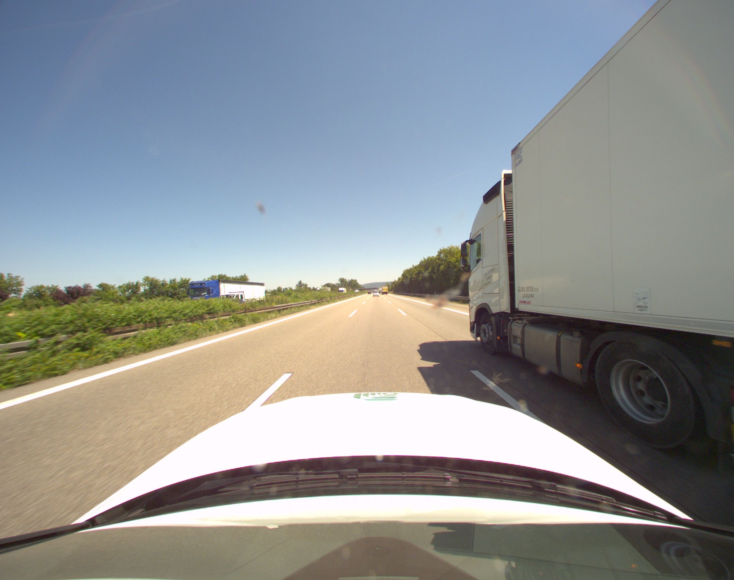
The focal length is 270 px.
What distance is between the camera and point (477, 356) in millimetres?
6146

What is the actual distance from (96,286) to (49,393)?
90259 millimetres

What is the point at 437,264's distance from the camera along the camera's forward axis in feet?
174

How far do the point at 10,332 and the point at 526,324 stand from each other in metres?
9.54

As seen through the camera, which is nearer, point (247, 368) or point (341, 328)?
point (247, 368)

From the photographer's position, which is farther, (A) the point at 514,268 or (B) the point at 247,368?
(B) the point at 247,368

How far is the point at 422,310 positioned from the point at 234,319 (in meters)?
13.2

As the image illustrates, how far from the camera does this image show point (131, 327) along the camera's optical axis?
24.6 feet

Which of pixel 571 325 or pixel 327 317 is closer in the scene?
pixel 571 325

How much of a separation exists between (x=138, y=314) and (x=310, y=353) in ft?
17.5

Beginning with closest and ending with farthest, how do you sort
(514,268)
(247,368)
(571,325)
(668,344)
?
(668,344) < (571,325) < (514,268) < (247,368)

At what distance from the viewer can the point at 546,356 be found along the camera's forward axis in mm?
4211

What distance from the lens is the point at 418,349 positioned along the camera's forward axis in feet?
23.3

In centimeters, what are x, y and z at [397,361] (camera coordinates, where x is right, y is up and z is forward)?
(54, -155, 591)

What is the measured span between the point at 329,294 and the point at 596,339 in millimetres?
38351

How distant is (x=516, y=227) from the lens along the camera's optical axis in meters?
5.01

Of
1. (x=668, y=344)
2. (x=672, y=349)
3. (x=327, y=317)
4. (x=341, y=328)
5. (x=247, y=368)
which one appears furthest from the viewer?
(x=327, y=317)

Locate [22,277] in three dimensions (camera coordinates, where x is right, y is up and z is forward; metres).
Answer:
(-77.91, 2.41, 61.14)

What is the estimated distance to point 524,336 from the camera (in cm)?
476

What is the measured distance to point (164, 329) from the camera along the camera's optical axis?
27.5ft

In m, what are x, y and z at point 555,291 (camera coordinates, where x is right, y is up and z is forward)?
(2.55, -0.04, 3.81)

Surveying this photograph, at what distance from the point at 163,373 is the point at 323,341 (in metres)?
4.02

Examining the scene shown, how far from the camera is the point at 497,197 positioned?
18.6ft
